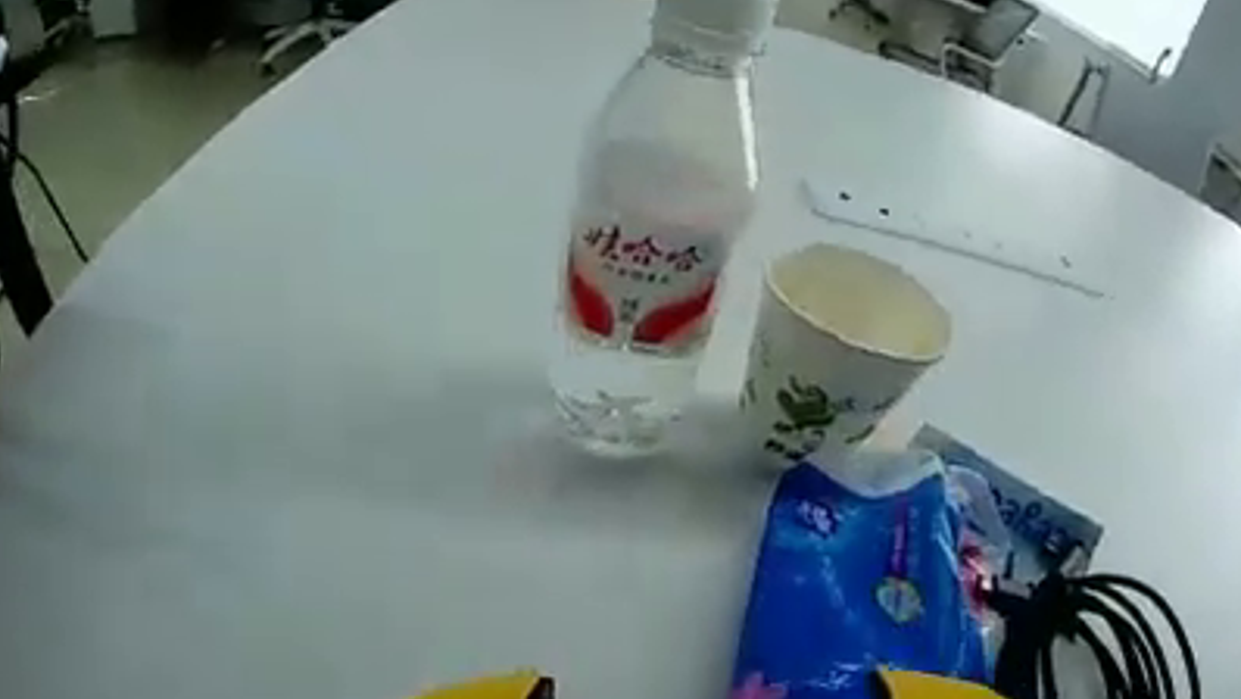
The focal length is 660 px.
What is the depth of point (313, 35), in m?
2.237
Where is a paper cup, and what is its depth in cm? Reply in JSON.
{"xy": [893, 332], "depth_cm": 24.8}
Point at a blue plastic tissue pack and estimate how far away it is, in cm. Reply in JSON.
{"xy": [887, 544], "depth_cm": 21.7}
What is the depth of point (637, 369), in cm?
21.7
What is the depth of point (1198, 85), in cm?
223.5
